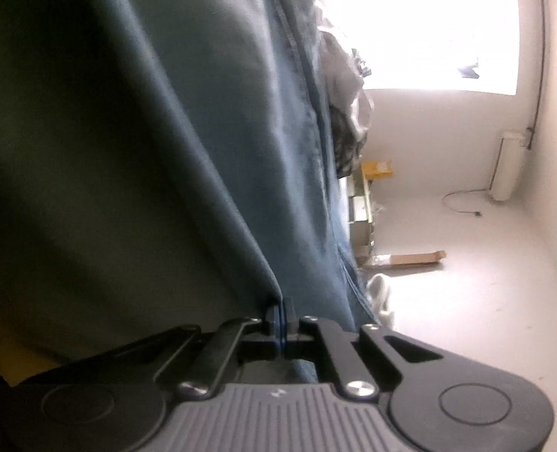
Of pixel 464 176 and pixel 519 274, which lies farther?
pixel 464 176

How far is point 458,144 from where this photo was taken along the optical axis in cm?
221.5

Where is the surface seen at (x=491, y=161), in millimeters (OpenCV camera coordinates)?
(2196, -704, 2221)

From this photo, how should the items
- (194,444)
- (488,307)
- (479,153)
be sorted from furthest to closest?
(479,153), (488,307), (194,444)

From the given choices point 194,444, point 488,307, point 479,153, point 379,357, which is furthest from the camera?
point 479,153

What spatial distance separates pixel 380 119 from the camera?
2.220 meters

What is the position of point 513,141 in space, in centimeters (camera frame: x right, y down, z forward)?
(228.8, -86.3, 192.0)

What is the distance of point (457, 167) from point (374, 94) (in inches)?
45.52

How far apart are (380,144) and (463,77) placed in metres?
1.212

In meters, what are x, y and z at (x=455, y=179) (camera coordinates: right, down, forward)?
(1.824, -0.504, 2.447)

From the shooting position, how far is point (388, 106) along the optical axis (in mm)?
2136

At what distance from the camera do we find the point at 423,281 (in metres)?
1.960

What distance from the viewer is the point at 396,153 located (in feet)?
7.868

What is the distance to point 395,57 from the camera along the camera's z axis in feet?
7.070

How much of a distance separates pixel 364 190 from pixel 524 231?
1784 mm

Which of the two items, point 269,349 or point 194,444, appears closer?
point 194,444

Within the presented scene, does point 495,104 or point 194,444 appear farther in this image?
point 495,104

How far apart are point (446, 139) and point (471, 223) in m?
0.844

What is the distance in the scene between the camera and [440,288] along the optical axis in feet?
6.142

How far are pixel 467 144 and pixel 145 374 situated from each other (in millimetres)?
2954

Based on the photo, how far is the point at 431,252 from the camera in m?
2.142

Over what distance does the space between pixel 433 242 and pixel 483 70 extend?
1.903 metres

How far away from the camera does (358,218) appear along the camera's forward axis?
6.675 feet
